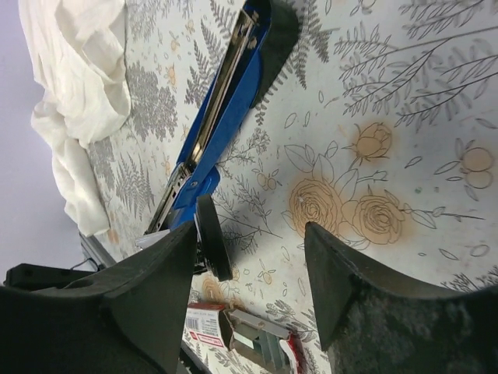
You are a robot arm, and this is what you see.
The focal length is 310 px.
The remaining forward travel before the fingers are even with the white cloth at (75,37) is 301mm.
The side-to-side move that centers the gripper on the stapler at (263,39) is 6mm to the right.
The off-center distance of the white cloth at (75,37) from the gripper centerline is 219mm to the left.
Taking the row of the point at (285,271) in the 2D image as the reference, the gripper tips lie above it.
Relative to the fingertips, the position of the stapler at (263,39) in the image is higher.
